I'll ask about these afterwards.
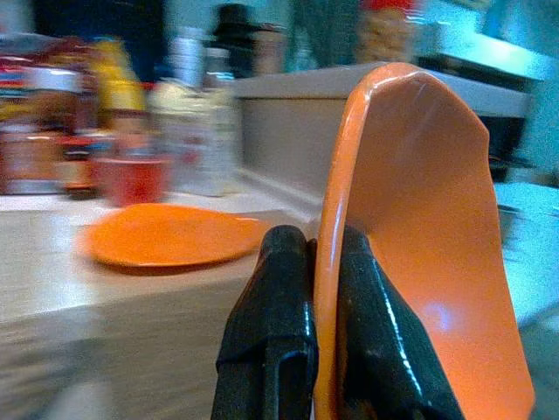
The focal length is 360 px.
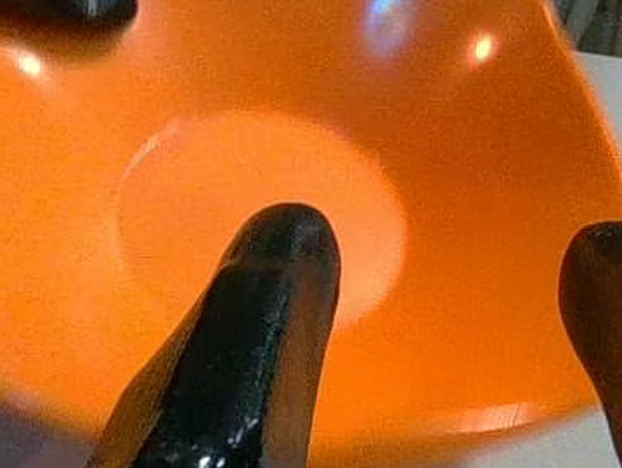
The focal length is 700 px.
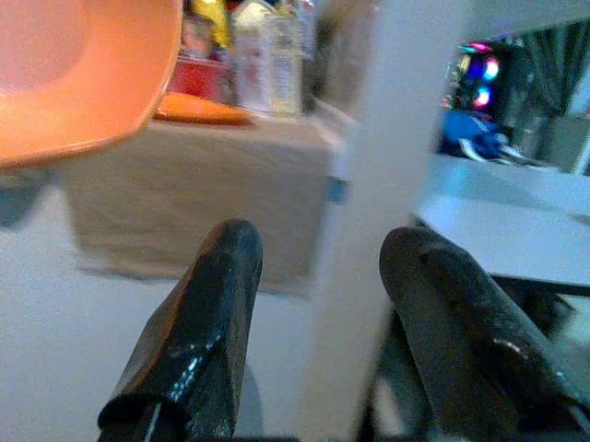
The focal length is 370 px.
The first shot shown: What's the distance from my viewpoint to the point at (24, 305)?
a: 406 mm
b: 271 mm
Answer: b: 271 mm
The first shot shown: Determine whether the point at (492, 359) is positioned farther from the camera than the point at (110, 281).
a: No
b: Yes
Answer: a: No
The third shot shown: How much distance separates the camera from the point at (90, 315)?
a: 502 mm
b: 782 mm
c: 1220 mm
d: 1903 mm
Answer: a: 502 mm
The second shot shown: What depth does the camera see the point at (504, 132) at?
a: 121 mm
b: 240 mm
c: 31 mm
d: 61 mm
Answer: b: 240 mm
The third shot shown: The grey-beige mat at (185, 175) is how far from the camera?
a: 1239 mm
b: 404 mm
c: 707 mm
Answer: b: 404 mm
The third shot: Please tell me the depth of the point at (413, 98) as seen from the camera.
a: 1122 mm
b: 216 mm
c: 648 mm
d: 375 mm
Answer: d: 375 mm
